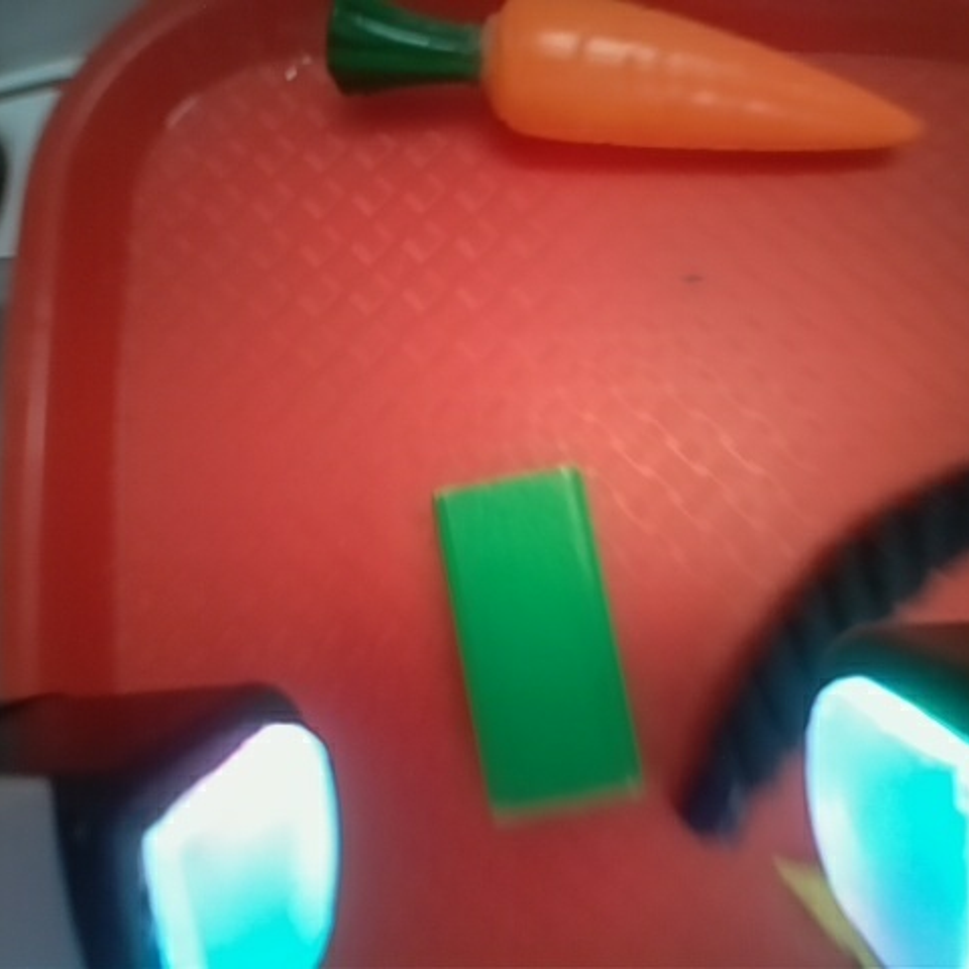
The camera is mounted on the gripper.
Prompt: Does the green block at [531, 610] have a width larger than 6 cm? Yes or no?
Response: no

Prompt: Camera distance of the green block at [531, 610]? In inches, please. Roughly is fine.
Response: approx. 5 in

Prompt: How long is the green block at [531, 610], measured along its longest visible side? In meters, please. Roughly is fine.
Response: approx. 0.06 m

